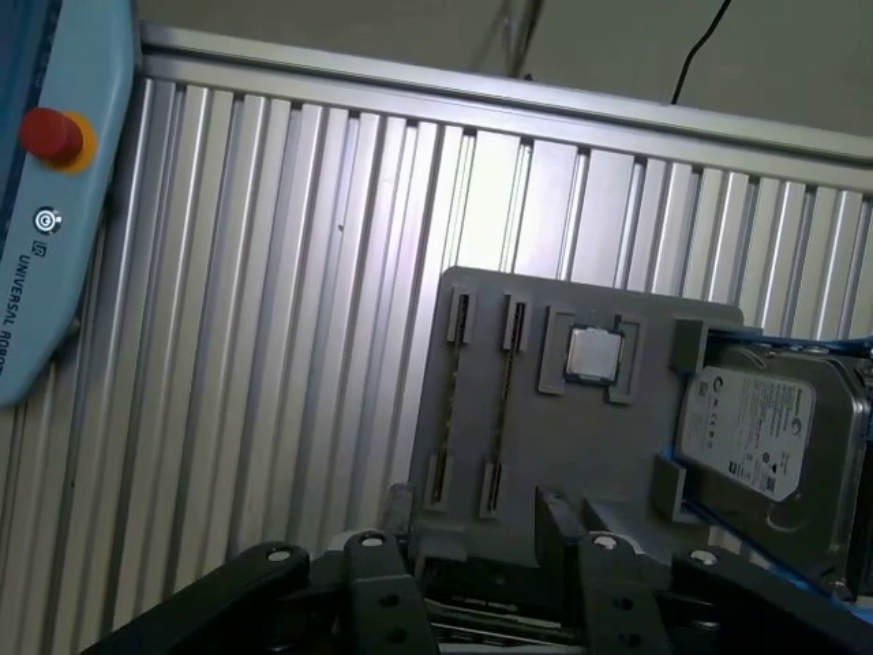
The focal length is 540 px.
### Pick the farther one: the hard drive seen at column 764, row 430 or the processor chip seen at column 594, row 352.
the processor chip

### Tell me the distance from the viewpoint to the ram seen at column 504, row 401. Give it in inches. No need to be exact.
14 inches

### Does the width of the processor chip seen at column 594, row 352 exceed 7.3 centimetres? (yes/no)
no

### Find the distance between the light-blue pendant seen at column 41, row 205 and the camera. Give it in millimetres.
328 millimetres

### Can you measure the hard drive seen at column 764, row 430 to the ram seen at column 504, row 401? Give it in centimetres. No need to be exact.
15 centimetres

